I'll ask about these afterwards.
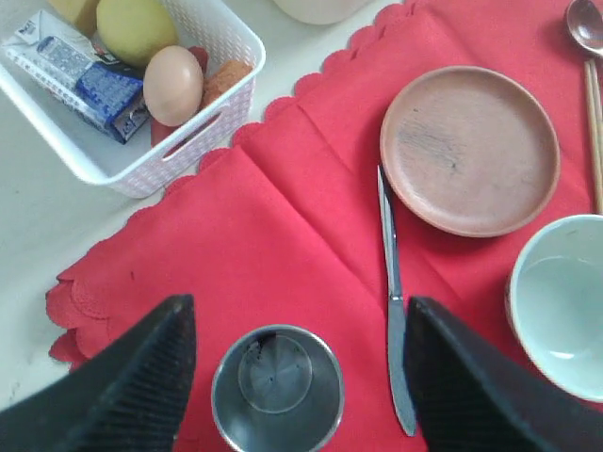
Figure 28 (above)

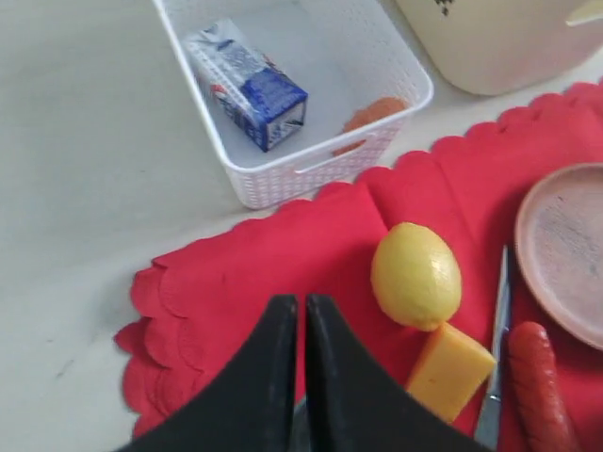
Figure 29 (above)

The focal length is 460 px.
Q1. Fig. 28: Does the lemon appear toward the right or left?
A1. Left.

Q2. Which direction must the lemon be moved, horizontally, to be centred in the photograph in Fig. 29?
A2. Left.

